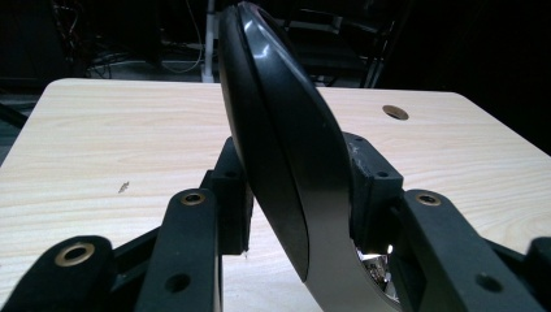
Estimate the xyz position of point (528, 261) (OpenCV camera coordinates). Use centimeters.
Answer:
(5.6, 2.4, 6.2)

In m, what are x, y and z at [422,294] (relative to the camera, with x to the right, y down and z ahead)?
(0.034, 0.032, 0.065)

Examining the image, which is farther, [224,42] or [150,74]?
[150,74]

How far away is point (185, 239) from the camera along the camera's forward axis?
6.0cm

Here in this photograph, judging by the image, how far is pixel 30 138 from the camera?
30.9 cm

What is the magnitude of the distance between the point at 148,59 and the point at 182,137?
1358mm

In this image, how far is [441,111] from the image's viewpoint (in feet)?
1.861

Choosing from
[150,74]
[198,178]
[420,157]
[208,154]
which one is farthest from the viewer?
[150,74]

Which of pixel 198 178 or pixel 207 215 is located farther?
pixel 198 178

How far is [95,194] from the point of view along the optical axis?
0.894 ft

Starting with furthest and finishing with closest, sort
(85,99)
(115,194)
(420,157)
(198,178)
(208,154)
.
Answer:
(420,157)
(85,99)
(208,154)
(198,178)
(115,194)

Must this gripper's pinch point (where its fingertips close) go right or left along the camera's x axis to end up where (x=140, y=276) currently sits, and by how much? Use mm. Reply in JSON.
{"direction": "left", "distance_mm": 39}

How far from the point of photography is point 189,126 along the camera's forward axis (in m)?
0.375

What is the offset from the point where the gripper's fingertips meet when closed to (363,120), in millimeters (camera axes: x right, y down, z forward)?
(139, -63, 367)

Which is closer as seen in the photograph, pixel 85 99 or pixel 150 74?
pixel 85 99

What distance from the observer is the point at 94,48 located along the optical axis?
161.5cm

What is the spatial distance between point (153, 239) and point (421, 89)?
1.639 m

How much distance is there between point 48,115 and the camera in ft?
1.121

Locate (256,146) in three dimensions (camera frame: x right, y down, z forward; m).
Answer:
(-0.005, -0.002, 0.070)

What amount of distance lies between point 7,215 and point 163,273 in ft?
0.932

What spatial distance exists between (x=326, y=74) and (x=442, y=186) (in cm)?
94.6

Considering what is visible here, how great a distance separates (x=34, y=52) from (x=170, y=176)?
133.5 cm

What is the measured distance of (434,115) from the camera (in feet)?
1.796

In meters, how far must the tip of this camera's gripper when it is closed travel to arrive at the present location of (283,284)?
0.170

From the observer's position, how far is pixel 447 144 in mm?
473

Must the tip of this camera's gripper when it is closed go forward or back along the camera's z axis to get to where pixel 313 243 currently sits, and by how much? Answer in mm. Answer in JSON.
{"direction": "back", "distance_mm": 28}

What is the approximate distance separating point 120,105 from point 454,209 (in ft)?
1.347
